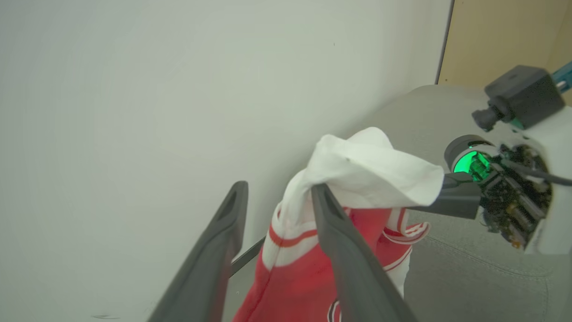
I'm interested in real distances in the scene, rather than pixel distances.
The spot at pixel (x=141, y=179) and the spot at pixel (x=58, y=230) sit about 13.7 cm from each other.
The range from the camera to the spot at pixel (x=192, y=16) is 36.3 cm.
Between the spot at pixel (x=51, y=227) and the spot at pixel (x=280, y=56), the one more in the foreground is the spot at pixel (x=51, y=227).
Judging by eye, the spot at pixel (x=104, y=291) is 41.4 cm from the camera.
